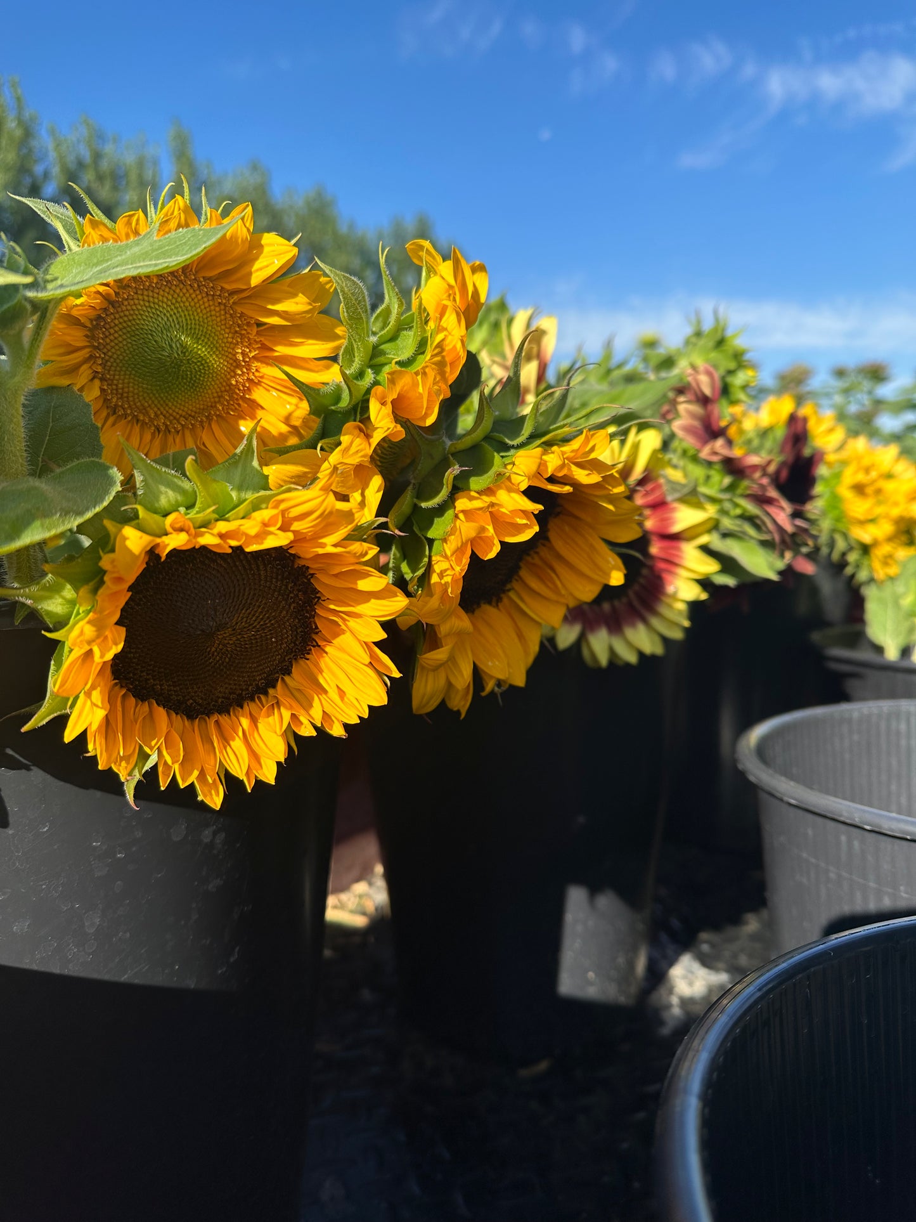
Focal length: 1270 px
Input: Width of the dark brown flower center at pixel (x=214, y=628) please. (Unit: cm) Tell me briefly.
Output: Around 9.2 cm across.
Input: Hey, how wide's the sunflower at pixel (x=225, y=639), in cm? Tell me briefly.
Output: About 14.6 cm.
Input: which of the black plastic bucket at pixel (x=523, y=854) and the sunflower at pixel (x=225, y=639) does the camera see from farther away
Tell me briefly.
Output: The black plastic bucket, by depth.
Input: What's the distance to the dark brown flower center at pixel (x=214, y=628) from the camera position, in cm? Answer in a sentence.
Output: It's about 53.3 cm away.
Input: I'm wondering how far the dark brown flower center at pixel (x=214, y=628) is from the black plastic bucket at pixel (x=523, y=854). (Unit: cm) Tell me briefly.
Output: About 40.5 cm, straight-line.
